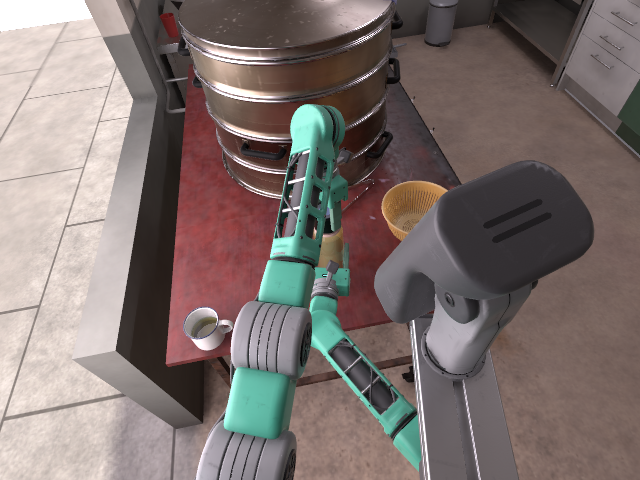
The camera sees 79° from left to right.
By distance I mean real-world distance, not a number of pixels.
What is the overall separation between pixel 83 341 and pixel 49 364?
1116 millimetres

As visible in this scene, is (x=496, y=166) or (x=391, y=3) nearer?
(x=391, y=3)

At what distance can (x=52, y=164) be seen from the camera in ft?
9.681

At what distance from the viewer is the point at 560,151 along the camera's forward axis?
2.632 m

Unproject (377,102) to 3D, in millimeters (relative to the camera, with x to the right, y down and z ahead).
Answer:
(178, -425, 1194)

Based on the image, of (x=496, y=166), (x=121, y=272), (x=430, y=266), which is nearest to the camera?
(x=430, y=266)

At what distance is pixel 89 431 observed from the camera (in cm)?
171.3

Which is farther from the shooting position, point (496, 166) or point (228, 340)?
point (496, 166)

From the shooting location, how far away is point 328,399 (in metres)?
1.725

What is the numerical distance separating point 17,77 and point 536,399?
16.822 ft

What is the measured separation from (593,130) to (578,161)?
1.290 feet

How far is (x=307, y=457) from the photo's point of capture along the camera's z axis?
5.208ft

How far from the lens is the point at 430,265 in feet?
0.673

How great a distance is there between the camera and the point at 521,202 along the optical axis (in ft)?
0.637

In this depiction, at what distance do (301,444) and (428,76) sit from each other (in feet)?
9.963

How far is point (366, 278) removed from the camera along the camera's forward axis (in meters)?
1.095

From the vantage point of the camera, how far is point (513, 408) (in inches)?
64.85

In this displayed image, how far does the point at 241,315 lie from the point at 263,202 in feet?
2.702

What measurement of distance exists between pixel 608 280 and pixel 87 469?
260.5 cm

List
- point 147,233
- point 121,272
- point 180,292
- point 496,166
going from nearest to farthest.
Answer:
point 180,292, point 121,272, point 147,233, point 496,166

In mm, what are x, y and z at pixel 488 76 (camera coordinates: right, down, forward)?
(1433, -1390, 3282)

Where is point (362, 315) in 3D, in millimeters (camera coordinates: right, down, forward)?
(113, 200, 1024)

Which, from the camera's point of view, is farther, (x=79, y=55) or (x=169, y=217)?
(x=79, y=55)
